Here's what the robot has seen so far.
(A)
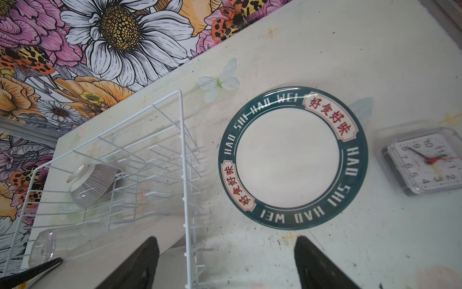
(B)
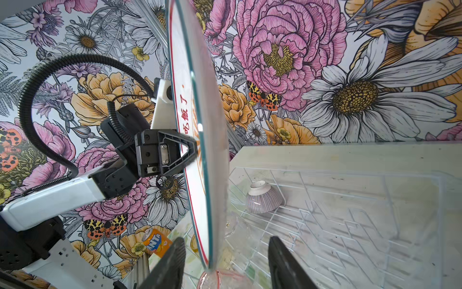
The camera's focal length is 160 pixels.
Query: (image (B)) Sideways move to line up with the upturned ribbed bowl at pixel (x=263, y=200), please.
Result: Right by 4.2 inches
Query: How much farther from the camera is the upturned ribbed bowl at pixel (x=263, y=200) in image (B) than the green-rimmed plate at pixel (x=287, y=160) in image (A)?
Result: 7.6 inches
